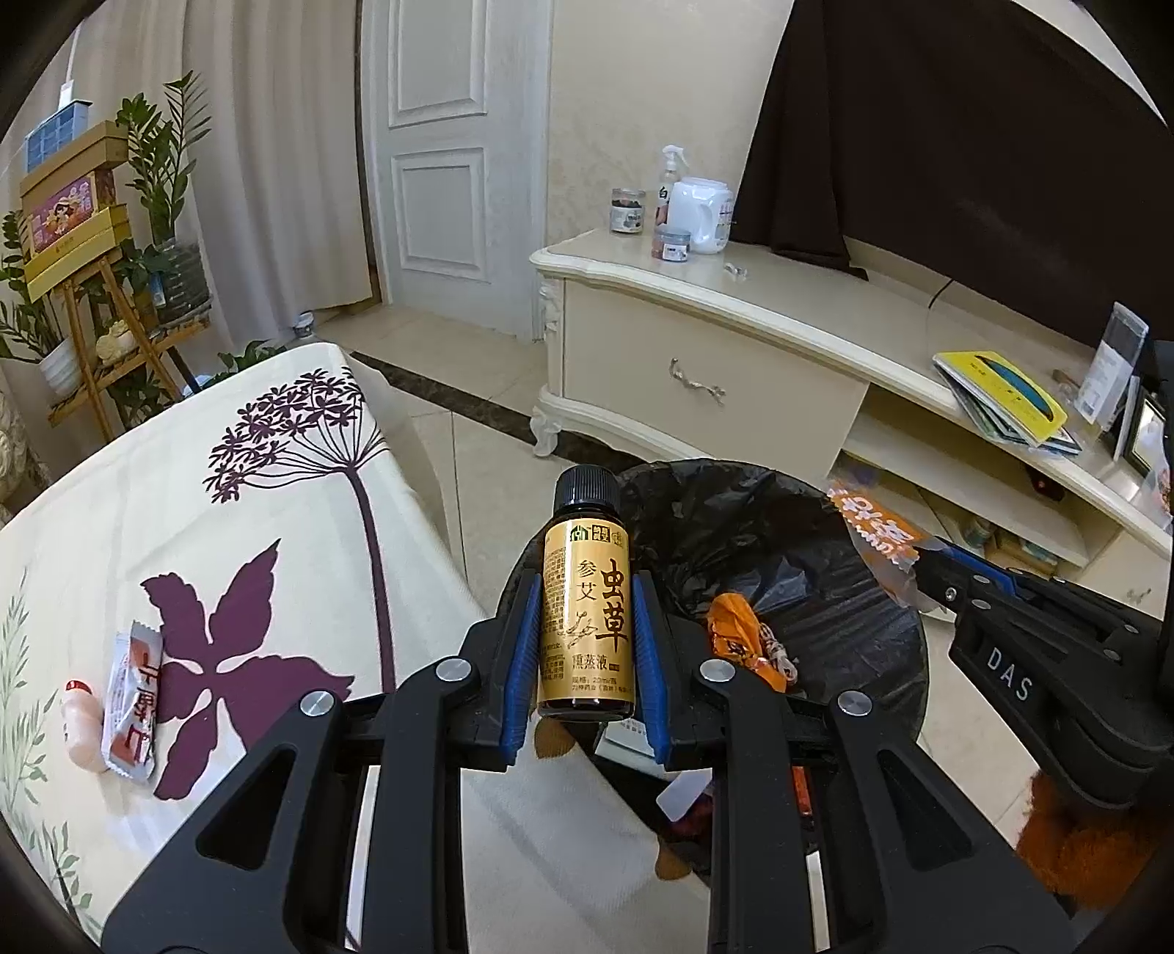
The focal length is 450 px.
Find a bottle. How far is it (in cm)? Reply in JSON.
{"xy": [585, 650], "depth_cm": 9.7}
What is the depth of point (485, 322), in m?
1.72
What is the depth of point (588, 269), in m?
0.77
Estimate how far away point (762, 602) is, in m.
0.33
